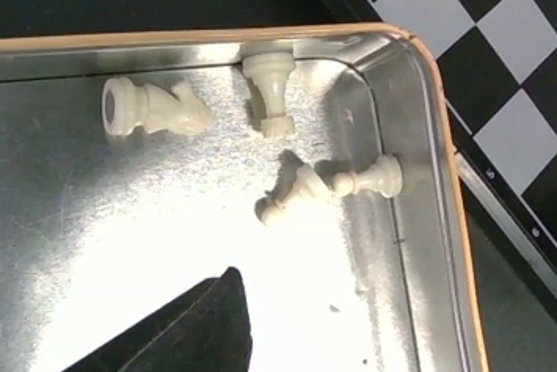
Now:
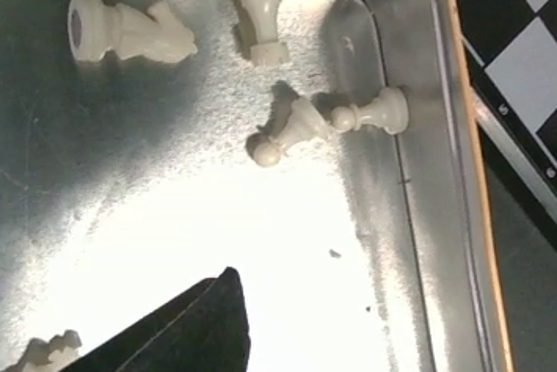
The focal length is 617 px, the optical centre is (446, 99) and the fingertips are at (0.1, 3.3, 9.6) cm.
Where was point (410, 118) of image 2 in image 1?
[403, 182]
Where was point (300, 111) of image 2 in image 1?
[304, 178]
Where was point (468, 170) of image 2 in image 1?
[453, 227]
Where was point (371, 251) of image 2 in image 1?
[368, 307]
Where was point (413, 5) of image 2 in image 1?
[405, 82]
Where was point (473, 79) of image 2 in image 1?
[461, 146]
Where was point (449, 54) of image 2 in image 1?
[436, 125]
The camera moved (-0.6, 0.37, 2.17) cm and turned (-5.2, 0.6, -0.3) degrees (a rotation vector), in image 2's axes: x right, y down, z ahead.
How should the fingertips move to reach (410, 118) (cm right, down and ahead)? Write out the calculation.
Same point in image 1: (403, 182)
Lens distortion: small
With the camera's turn undone = (403, 182) rotated by (5.2, -0.6, 0.3) degrees = (397, 125)
Parallax in x = 397 - 410 = -13 px
Pixels from centre = 397 - 446 = -49 px
Depth = (focal length * move right - pixels from centre * move ahead) / parallax = (617 * (-0.6) - (-49) * 2.17) / (-13) = (-370.2 - (-106.33)) / (-13) = -263.87 / (-13) = 20.3 cm
Right of the camera = (x - centre x) * depth / focal length = (410 - 446) * 20.3 / 617 = -1.2 cm
Down from the camera = (y - centre y) * depth / focal length = (118 - 99) * 20.3 / 617 = 0.6 cm
Offset = (right, down, depth) - fingertips = (-1.2, 0.6, 20.3) - (0.1, 3.3, 9.6) = (-1.3, -2.7, 10.7) cm
Would the fingertips close on that exact spot? no
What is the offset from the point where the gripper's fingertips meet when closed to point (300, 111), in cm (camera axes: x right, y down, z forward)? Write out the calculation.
Same point in image 1: (304, 178)
Lens distortion: small
With the camera's turn undone = (304, 178) rotated by (5.2, -0.6, 0.3) degrees = (298, 121)
Parallax in y = 121 - 111 = 10 px
Pixels from centre = 121 - 99 = 22 px
Depth = (focal length * move down - pixels from centre * move ahead) / parallax = (617 * 0.37 - 22 * 2.17) / 10 = (228.29 - 47.74) / 10 = 180.55 / 10 = 18.1 cm
Right of the camera = (x - centre x) * depth / focal length = (300 - 446) * 18.1 / 617 = -4.3 cm
Down from the camera = (y - centre y) * depth / focal length = (111 - 99) * 18.1 / 617 = 0.4 cm
Offset = (right, down, depth) - fingertips = (-4.3, 0.4, 18.1) - (0.1, 3.3, 9.6) = (-4.4, -2.9, 8.5) cm
Would the fingertips close on that exact spot? no
